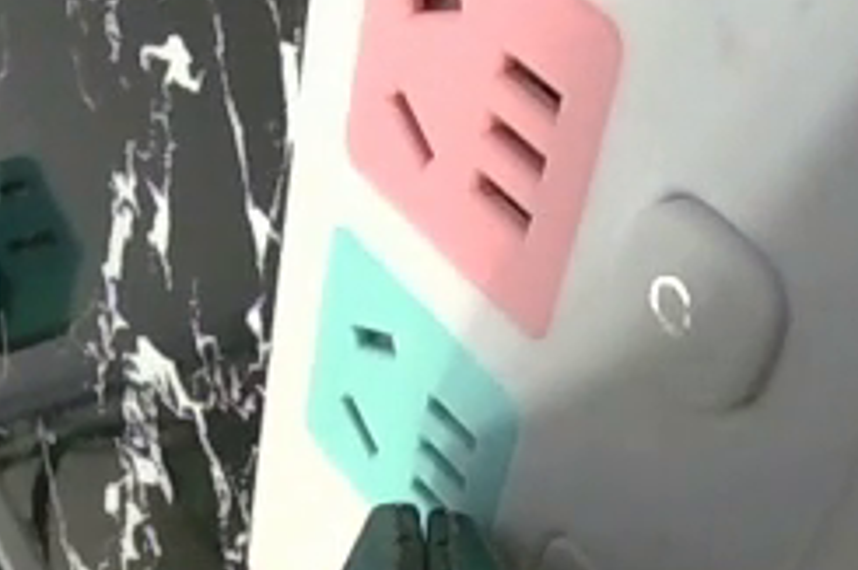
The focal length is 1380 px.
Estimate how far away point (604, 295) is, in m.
0.117
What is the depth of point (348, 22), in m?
0.137
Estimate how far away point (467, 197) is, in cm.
12.9
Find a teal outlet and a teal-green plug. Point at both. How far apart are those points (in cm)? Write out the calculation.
Teal outlet: pixel (421, 431), depth ≈ 14.8 cm
Teal-green plug: pixel (8, 204), depth ≈ 34.4 cm
Difference in the image plane ≈ 11.7 cm
Depth difference = 34.4 - 14.8 = 19.6 cm
Total distance = √(difference in the image plane² + depth difference²) = √(11.7² + 19.6²) = 22.8 cm
